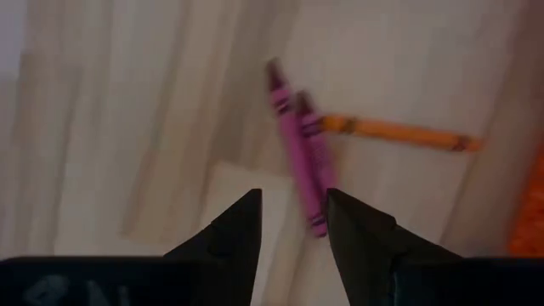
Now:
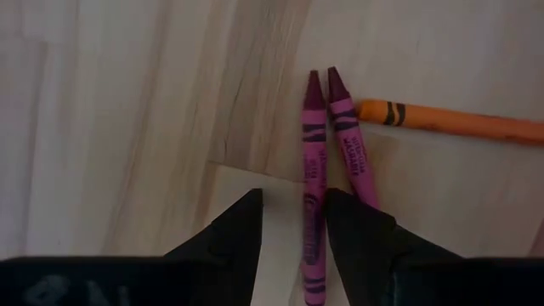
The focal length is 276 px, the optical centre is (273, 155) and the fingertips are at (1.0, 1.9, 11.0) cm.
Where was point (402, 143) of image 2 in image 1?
[353, 145]
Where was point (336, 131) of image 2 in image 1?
[305, 137]
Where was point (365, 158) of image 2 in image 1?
[327, 158]
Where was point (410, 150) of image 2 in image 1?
[359, 151]
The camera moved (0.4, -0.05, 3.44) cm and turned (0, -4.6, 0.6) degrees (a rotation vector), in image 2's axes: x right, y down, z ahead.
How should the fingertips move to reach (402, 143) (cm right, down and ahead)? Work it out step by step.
Same point in image 1: (353, 145)
Lens distortion: small
With the camera's turn undone = (353, 145) rotated by (0, 4.6, -0.6) degrees = (378, 144)
Disparity in x = 378 - 402 = -24 px
Pixels from centre = 378 - 273 = 105 px
Depth = (focal length * move right - pixels from centre * move ahead) / disparity = (276 * 0.4 - 105 * 3.44) / (-24) = (110.4 - 361.2) / (-24) = -250.8 / (-24) = 10.5 cm
Right of the camera = (x - centre x) * depth / focal length = (402 - 273) * 10.5 / 276 = 4.9 cm
Down from the camera = (y - centre y) * depth / focal length = (143 - 155) * 10.5 / 276 = -0.5 cm
Offset = (right, down, depth) - fingertips = (4.9, -0.5, 10.5) - (1.0, 1.9, 11.0) = (3.9, -2.4, -0.5) cm
Is that point where the fingertips would close? no
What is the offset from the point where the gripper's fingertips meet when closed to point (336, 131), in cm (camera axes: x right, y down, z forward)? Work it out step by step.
Same point in image 1: (305, 137)
Lens distortion: small
With the camera's turn undone = (305, 137) rotated by (0, 4.6, -0.6) degrees = (328, 136)
Disparity in x = 328 - 336 = -8 px, too small to triangulate
Depth by eye: about 9.7 cm
Right of the camera = (x - centre x) * depth / focal length = (336 - 273) * 9.7 / 276 = 2.2 cm
Down from the camera = (y - centre y) * depth / focal length = (131 - 155) * 9.7 / 276 = -0.8 cm
Offset = (right, down, depth) - fingertips = (2.2, -0.8, 9.7) - (1.0, 1.9, 11.0) = (1.2, -2.7, -1.3) cm
Is that point where the fingertips would close? no
